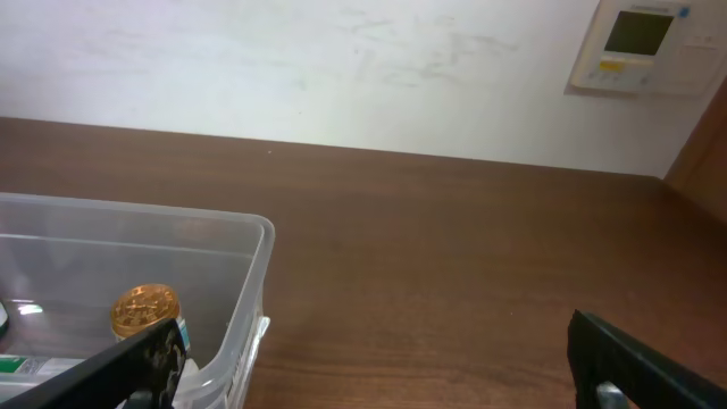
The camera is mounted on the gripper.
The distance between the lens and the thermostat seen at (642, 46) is 52.7 cm.
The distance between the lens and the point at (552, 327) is 33.3 cm.
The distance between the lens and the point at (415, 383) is 27.3 cm.
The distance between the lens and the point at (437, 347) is 30.3 cm.
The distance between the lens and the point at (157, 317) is 23.0 cm.
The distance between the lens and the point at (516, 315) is 34.2 cm.
